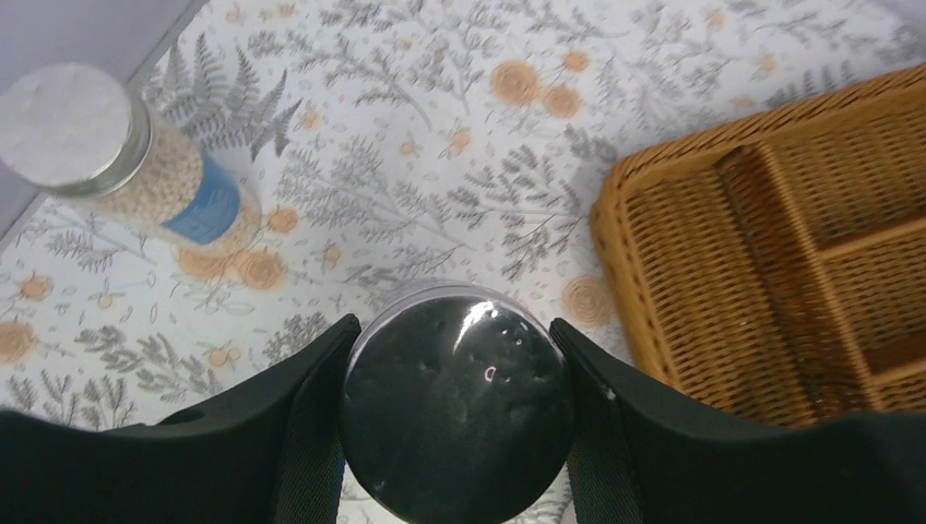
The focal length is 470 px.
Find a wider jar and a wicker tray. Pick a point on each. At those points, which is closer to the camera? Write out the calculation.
Wider jar: at (91, 146), depth ≈ 19.3 cm
Wicker tray: at (760, 217), depth ≈ 33.4 cm
Depths: 19.3 < 33.4
Closer: wider jar
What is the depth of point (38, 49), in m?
0.32
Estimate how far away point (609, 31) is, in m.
0.39
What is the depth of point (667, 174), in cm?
33.7
